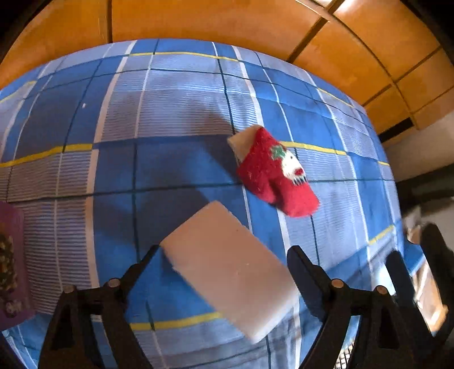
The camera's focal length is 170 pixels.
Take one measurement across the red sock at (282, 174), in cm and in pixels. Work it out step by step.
Real span: about 5.0 cm
Edges: (260, 199), (297, 158)
Span in the image = sqrt((297 - 260)^2 + (199 - 158)^2) = 55 px
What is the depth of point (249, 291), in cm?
10.1
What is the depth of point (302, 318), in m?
0.14
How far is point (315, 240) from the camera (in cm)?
17.1
